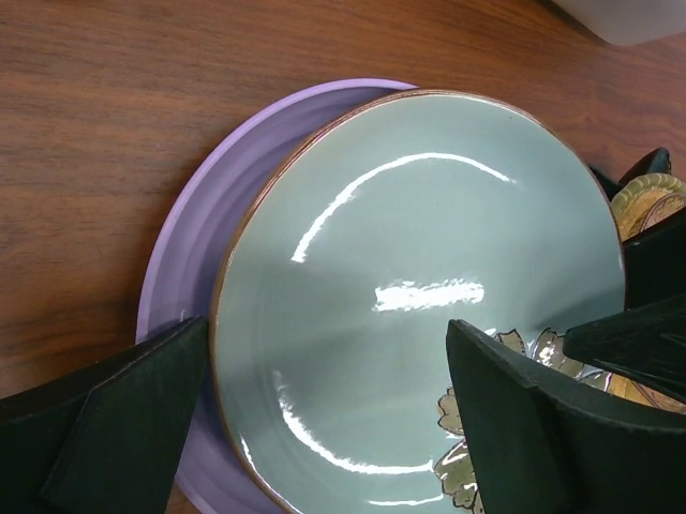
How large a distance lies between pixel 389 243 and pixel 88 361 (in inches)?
4.74

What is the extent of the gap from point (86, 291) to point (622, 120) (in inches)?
16.06

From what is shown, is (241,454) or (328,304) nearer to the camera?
(241,454)

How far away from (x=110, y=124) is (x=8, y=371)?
8.6 cm

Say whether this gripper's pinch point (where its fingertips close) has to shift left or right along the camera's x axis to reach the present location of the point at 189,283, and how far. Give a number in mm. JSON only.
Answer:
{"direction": "left", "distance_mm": 48}

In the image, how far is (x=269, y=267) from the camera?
0.153 meters

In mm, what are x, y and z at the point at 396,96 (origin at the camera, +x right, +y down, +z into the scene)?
(18, -62, 159)

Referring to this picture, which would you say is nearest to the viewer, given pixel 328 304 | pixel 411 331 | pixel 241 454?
pixel 241 454

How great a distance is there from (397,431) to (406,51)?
0.188 meters

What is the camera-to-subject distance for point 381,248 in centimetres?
17.7

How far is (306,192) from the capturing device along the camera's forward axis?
0.155 metres

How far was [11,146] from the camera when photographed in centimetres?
12.8

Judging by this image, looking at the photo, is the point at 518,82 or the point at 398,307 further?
the point at 518,82

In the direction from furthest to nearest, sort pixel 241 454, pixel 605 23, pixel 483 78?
pixel 605 23 → pixel 483 78 → pixel 241 454

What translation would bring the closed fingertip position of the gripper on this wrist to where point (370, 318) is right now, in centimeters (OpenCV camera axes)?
(1.7, 0.1, 3.2)

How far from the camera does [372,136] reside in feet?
0.529

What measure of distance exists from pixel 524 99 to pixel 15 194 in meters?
0.277

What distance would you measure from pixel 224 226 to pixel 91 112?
0.057 m

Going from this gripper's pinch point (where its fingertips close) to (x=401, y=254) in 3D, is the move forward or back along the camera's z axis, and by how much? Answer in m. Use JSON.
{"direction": "forward", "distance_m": 0.034}

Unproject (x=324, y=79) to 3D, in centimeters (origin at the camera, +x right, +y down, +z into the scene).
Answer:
(-1.2, -8.2, 18.9)

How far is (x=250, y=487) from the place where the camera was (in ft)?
0.526

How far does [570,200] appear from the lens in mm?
199

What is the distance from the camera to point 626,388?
263 millimetres

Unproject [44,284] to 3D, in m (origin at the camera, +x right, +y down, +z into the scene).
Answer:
(-0.099, 0.008, 0.134)

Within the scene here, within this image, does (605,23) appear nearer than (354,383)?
No

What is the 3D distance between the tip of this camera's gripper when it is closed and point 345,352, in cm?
3.2

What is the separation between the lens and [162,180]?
153 millimetres
